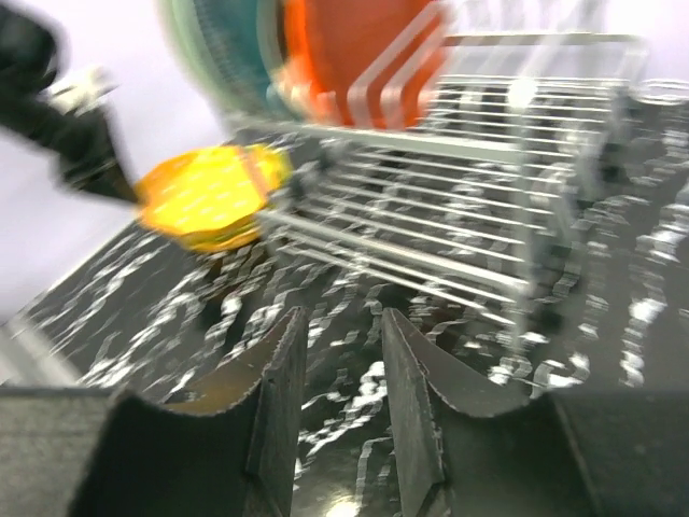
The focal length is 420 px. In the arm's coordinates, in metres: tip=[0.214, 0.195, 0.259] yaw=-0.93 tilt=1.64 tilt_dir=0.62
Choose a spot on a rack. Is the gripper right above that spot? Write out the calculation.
Rack: at (455, 209)
Going straight down, the gripper lands at: (440, 506)
Gap right in the image ≈ 0.069 m
Gap up in the image ≈ 0.323 m
Image right, in the arm's axes = (cos(yaw), sin(yaw)) = (cos(-0.93), sin(-0.93)) = (0.598, -0.802)
Image up, in the arm's axes = (-sin(yaw), cos(yaw)) = (0.802, 0.598)
Move = gap right · image right + gap up · image up = 0.069 · (0.598, -0.802) + 0.323 · (0.802, 0.598) = (0.300, 0.138) m
Target = tip + move = (0.214, 0.195) + (0.300, 0.138) = (0.514, 0.333) m
Distance to move = √(0.300² + 0.138²) = 0.330 m
Lined up (within 0.02 m)? 0.330 ≥ 0.02, so no
